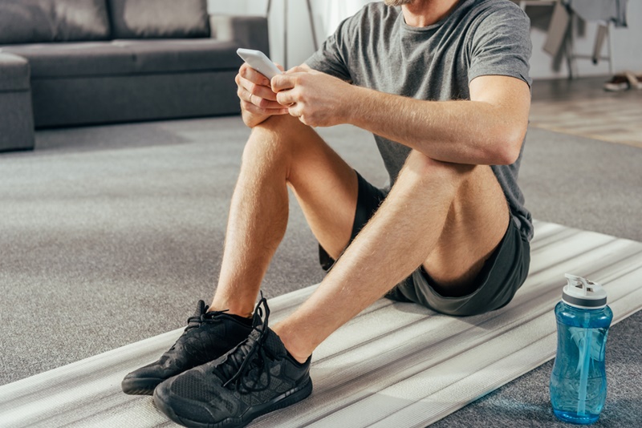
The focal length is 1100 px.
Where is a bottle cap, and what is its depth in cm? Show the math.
Location: (583, 293)
Opposite edges: (564, 286), (606, 301)
Size in pixels = √((606 − 564)² + (301 − 286)²) = 45 px
Actual size ≈ 6.6 cm
Distance = focal length × actual size / size in pixels = 1100 × 6.6 / 45 = 161.3 cm
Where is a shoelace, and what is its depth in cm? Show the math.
Location: (249, 357)
Opposite edges: (237, 390), (266, 299)
Size in pixels = √((266 − 237)² + (390 − 299)²) = 96 px
Actual size ≈ 14.6 cm
Distance = focal length × actual size / size in pixels = 1100 × 14.6 / 96 = 167.3 cm
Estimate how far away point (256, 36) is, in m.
4.756
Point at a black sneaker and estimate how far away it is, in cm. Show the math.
Location: (191, 349)
Opposite edges: (123, 392), (258, 318)
Size in pixels = √((258 − 123)² + (392 − 318)²) = 154 px
Actual size ≈ 24.5 cm
Distance = focal length × actual size / size in pixels = 1100 × 24.5 / 154 = 175.0 cm
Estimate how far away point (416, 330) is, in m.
1.999
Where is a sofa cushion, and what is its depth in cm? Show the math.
Location: (182, 54)
Opposite edges: (113, 42), (241, 61)
Size in pixels = √((241 − 113)² + (61 − 42)²) = 129 px
Actual size ≈ 53.0 cm
Distance = focal length × actual size / size in pixels = 1100 × 53.0 / 129 = 451.9 cm
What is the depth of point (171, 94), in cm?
449.4
